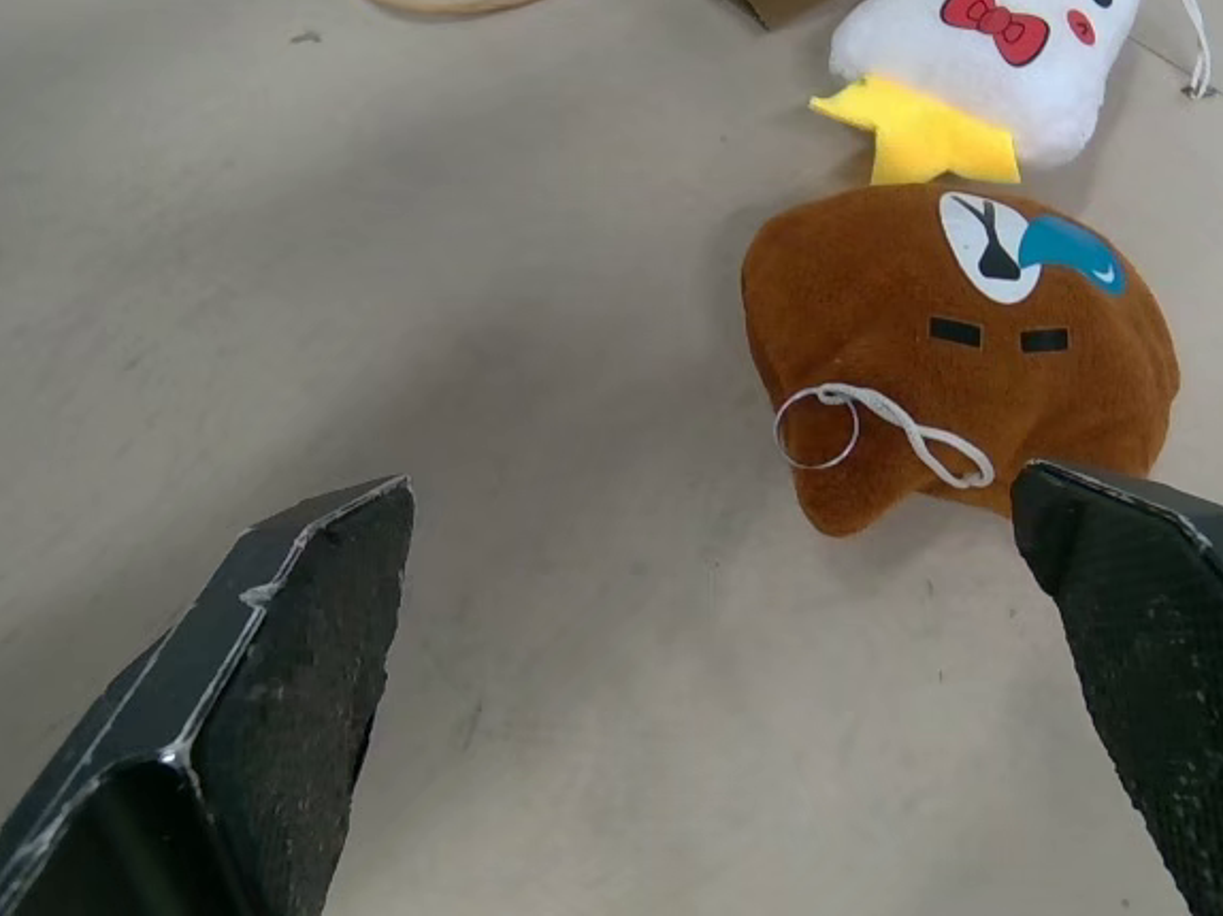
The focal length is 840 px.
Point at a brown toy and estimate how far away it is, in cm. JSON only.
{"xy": [947, 335], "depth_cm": 17.1}
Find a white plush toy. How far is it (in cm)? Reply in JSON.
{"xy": [976, 62], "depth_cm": 21.8}
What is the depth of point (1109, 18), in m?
0.23
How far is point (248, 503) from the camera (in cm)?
18.6
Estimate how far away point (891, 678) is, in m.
0.18
